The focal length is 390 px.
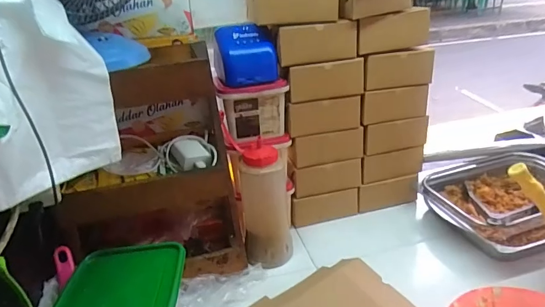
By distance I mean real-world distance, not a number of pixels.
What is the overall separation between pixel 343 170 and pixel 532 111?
62.6 cm

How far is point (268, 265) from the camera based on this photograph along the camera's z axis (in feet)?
2.343

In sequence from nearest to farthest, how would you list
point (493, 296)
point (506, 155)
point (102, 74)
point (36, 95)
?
point (36, 95) → point (102, 74) → point (493, 296) → point (506, 155)

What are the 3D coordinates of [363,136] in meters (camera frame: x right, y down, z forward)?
(0.183, -0.034, 0.784)

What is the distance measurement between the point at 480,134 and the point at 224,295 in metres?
0.905

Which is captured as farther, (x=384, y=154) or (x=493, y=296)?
(x=384, y=154)

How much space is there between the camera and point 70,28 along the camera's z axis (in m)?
0.434

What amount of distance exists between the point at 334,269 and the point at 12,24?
0.563 m

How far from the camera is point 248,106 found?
69.7 cm

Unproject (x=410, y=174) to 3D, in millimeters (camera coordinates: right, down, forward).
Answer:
(300, 45, 848)

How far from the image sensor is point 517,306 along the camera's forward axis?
0.580m

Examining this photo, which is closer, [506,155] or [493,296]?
[493,296]

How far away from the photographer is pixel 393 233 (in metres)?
0.842

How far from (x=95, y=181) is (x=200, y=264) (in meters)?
0.225

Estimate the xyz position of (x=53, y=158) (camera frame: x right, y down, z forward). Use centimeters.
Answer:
(-25.0, 0.5, 44.5)

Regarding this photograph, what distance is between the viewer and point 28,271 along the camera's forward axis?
1.689 feet

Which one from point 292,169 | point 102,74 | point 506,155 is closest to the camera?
point 102,74

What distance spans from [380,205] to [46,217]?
63.3cm

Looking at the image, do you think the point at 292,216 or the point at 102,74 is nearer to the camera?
the point at 102,74

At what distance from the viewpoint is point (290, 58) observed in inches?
26.92

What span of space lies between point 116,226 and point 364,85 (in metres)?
0.517

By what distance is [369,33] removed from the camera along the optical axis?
2.302 feet

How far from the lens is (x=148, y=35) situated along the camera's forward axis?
2.061 ft
